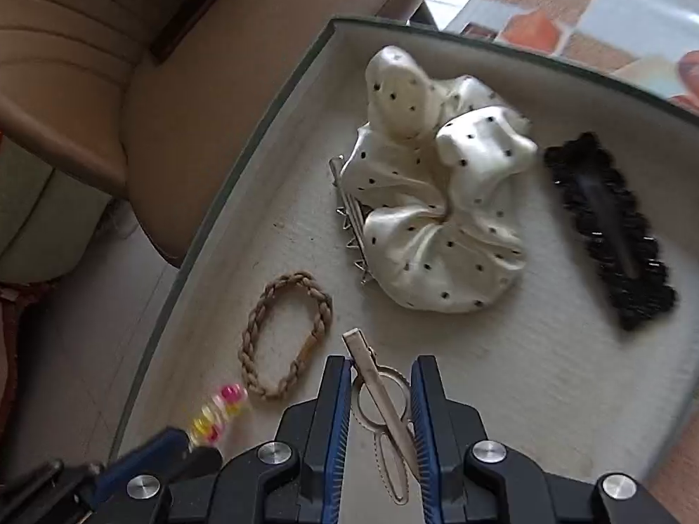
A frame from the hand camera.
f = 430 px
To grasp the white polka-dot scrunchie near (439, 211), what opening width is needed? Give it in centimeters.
7 centimeters or so.
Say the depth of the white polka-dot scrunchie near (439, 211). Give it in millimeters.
Approximately 165 millimeters.
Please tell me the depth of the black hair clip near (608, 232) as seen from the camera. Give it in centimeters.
Around 15 centimeters.
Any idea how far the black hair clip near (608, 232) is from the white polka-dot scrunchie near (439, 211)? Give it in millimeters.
About 67 millimeters.
